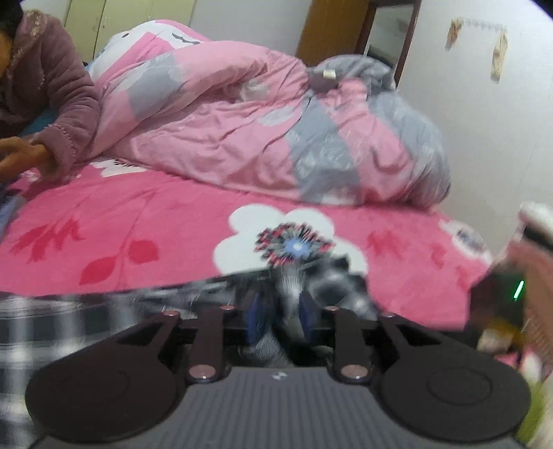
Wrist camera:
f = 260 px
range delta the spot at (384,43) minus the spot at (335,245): 1615 mm.
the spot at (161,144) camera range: 499 mm.
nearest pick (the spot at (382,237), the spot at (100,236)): The spot at (100,236).
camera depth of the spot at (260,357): 206 mm.
